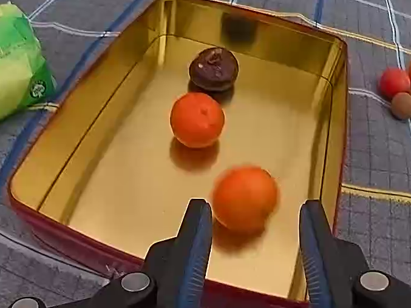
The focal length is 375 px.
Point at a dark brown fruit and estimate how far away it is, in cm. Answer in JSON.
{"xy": [213, 69], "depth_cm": 30.3}
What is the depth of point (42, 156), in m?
0.198
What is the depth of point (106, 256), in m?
0.163
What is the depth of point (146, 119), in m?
0.282
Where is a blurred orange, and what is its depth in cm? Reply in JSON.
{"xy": [246, 198], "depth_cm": 21.2}
